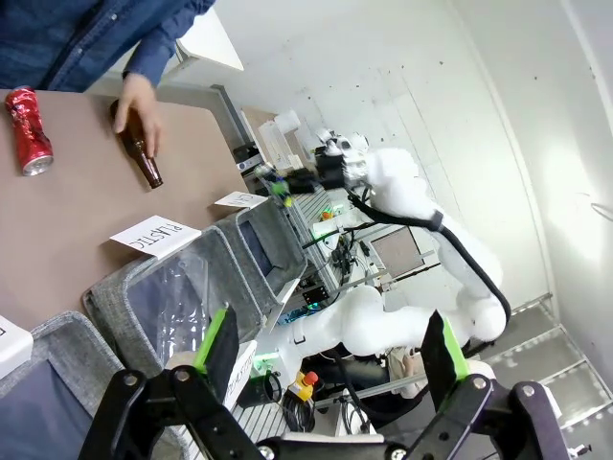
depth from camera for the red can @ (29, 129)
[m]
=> Approximately 0.35 meters.
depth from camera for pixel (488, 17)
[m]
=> Approximately 2.20 meters.
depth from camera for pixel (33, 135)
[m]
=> Approximately 0.36 meters.
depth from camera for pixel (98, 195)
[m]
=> Approximately 0.50 meters.
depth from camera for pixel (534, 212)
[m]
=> Approximately 2.96 meters.
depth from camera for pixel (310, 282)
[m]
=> Approximately 2.17 meters.
